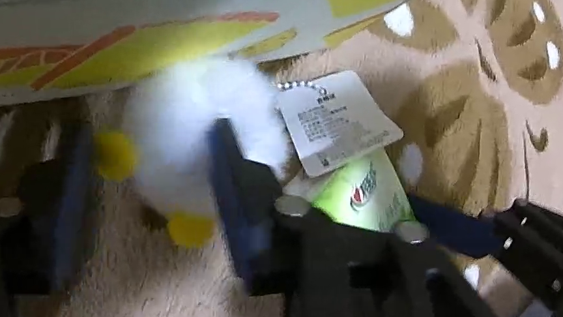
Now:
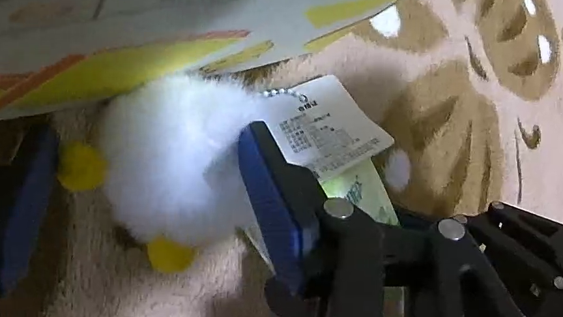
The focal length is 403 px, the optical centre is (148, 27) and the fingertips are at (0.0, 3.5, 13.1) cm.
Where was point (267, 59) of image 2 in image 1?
[290, 49]
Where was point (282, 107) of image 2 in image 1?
[302, 99]
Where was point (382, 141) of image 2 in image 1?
[391, 134]
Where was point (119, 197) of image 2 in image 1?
[147, 178]
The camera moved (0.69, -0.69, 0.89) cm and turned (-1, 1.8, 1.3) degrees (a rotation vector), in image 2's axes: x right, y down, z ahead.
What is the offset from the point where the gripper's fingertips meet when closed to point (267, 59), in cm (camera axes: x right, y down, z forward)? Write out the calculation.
Match in image 1: (290, 49)
Lens distortion: small
Without the rotation = (290, 49) rotated by (1, -1.8, -1.3) degrees = (276, 39)
Parallax in y = 39 − 59 = -20 px
Pixels from centre = 39 − 27 = 12 px
Depth = (focal length × move down − pixels from centre × move ahead) / parallax = (403 × (-0.69) − 12 × 0.89) / (-20) = (-278.07 − 10.68) / (-20) = -288.75 / (-20) = 14.4 cm
Right of the camera ≈ 4.4 cm
Down from the camera ≈ 1.2 cm
Offset = (right, down, depth) − fingertips = (4.4, 1.2, 14.4) − (0.0, 3.5, 13.1) = (4.4, -2.3, 1.3) cm
If I closed now, would that point be between the fingertips? no
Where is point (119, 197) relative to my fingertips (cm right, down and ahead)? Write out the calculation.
Match in image 1: (147, 178)
Lens distortion: too large to triangulate
Estimated depth ≈ 12.3 cm
Right of the camera ≈ -1.0 cm
Down from the camera ≈ 5.5 cm
Offset = (right, down, depth) − fingertips = (-1.0, 5.5, 12.3) − (0.0, 3.5, 13.1) = (-1.0, 2.0, -0.8) cm
If I closed now, would that point be between the fingertips? maybe
